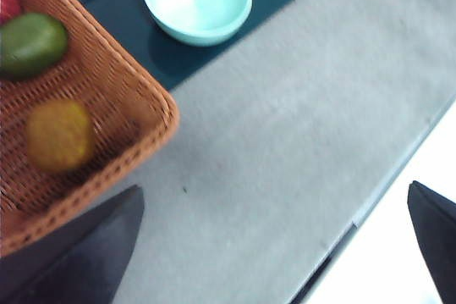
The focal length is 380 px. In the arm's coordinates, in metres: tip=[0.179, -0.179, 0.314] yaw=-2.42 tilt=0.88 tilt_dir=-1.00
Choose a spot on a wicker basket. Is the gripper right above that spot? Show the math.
Wicker basket: at (134, 113)
Where the gripper would land: (225, 276)
Offset right in the image ≈ -0.106 m
Offset up in the image ≈ 0.151 m
Image right, in the arm's axes = (cos(yaw), sin(yaw)) = (cos(-2.42), sin(-2.42)) = (-0.751, -0.661)
Image up, in the arm's axes = (-sin(yaw), cos(yaw)) = (0.661, -0.751)
Move = offset right × image right + offset up × image up = -0.106 × (-0.751, -0.661) + 0.151 × (0.661, -0.751) = (0.179, -0.043) m
Goal = tip + move = (0.179, -0.179) + (0.179, -0.043) = (0.358, -0.222) m
Length of the move = √(0.179² + (-0.043)²) = 0.184 m
Lined up (within 0.02 m)? 0.184 ≥ 0.02, so no
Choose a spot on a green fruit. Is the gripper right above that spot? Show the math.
Green fruit: at (32, 37)
Where the gripper would land: (225, 276)
Offset right in the image ≈ -0.201 m
Offset up in the image ≈ 0.201 m
Image right, in the arm's axes = (cos(yaw), sin(yaw)) = (cos(-2.42), sin(-2.42)) = (-0.751, -0.661)
Image up, in the arm's axes = (-sin(yaw), cos(yaw)) = (0.661, -0.751)
Move = offset right × image right + offset up × image up = -0.201 × (-0.751, -0.661) + 0.201 × (0.661, -0.751) = (0.284, -0.018) m
Goal = tip + move = (0.179, -0.179) + (0.284, -0.018) = (0.463, -0.197) m
Length of the move = √(0.284² + (-0.018)²) = 0.285 m
Lined up (within 0.02 m)? 0.285 ≥ 0.02, so no
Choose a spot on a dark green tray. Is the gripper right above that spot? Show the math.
Dark green tray: at (115, 2)
Where the gripper would land: (225, 276)
Offset right in the image ≈ -0.155 m
Offset up in the image ≈ 0.304 m
Image right, in the arm's axes = (cos(yaw), sin(yaw)) = (cos(-2.42), sin(-2.42)) = (-0.751, -0.661)
Image up, in the arm's axes = (-sin(yaw), cos(yaw)) = (0.661, -0.751)
Move = offset right × image right + offset up × image up = -0.155 × (-0.751, -0.661) + 0.304 × (0.661, -0.751) = (0.317, -0.126) m
Goal = tip + move = (0.179, -0.179) + (0.317, -0.126) = (0.496, -0.305) m
Length of the move = √(0.317² + (-0.126)²) = 0.341 m
Lined up (within 0.02 m)? 0.341 ≥ 0.02, so no
